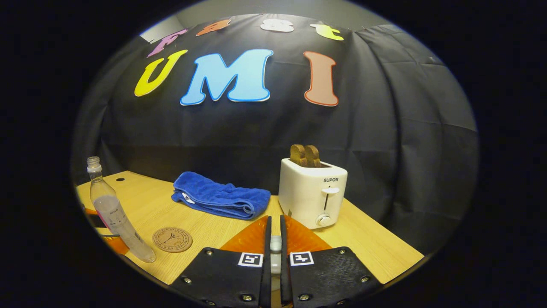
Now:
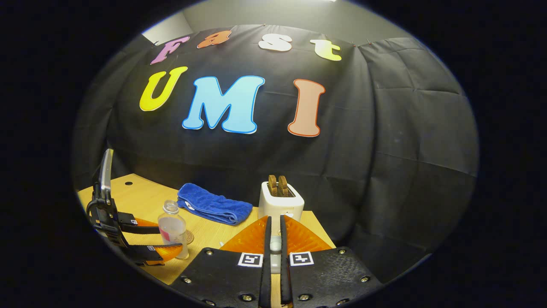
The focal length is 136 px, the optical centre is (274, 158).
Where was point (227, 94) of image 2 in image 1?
[233, 66]
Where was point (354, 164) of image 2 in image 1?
[381, 135]
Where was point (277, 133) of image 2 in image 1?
[292, 102]
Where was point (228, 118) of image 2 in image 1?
[235, 87]
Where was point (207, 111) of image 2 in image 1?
[210, 84]
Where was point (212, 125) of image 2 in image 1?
[215, 97]
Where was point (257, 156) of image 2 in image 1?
[272, 129]
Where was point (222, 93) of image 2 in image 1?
[227, 65]
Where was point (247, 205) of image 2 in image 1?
[264, 193]
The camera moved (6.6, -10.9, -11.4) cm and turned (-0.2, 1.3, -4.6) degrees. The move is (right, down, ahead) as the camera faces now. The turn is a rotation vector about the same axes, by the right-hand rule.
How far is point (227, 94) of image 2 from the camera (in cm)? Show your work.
In image 1: (233, 66)
Lens distortion: too large to triangulate
Depth by eye ≈ 51.3 cm
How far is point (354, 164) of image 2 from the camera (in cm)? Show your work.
In image 1: (381, 135)
Lens distortion: too large to triangulate
Depth by eye ≈ 55.6 cm
